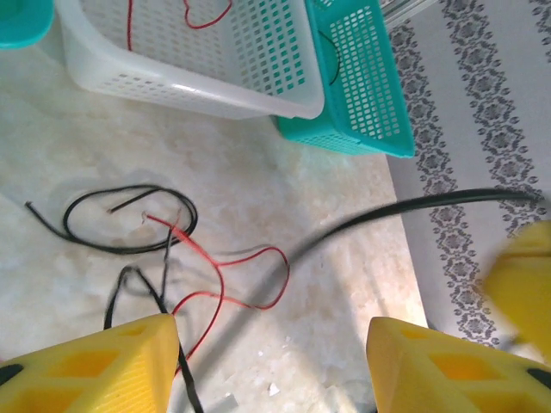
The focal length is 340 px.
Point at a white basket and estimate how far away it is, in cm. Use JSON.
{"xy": [247, 66], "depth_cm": 41.5}
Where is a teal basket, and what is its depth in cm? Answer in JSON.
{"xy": [364, 120], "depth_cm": 60.7}
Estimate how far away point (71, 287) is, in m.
0.25
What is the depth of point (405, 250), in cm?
70.1
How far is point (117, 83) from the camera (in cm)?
26.4
